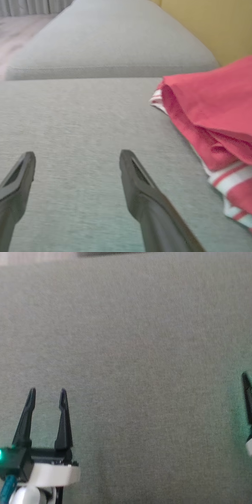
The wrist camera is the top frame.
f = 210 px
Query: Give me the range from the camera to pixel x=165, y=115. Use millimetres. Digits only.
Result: 252
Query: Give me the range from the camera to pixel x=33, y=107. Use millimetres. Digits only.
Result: 247
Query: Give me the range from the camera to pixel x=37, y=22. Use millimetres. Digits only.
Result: 2594
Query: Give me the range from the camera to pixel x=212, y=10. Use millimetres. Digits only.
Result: 683
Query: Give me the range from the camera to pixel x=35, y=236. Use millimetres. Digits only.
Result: 123
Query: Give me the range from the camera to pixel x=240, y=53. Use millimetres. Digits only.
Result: 541
